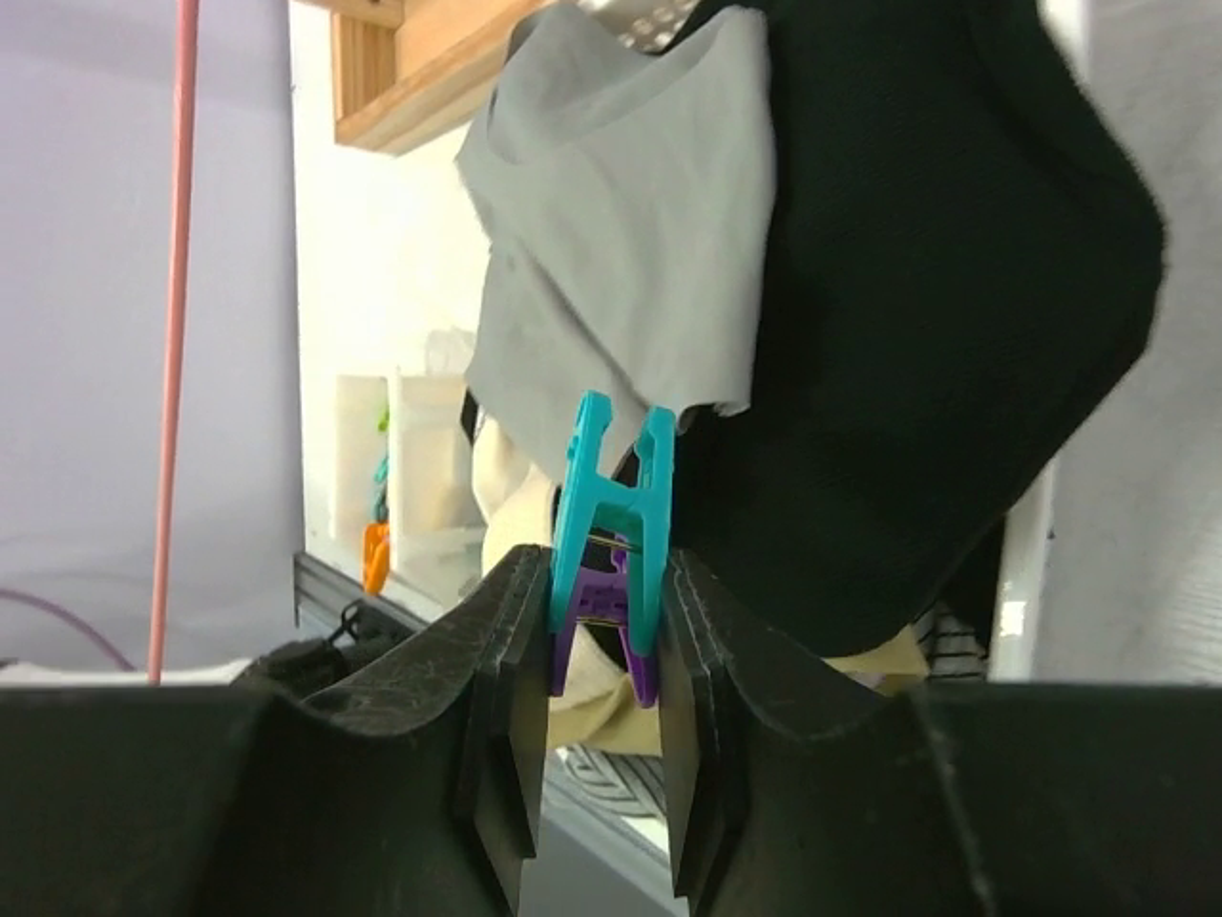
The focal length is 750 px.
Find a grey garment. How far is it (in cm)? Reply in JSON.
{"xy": [617, 163], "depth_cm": 23.2}
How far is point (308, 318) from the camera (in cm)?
81.5
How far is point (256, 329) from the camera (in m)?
0.83
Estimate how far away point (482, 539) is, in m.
0.55
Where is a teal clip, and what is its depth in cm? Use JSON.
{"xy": [596, 501], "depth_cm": 12.9}
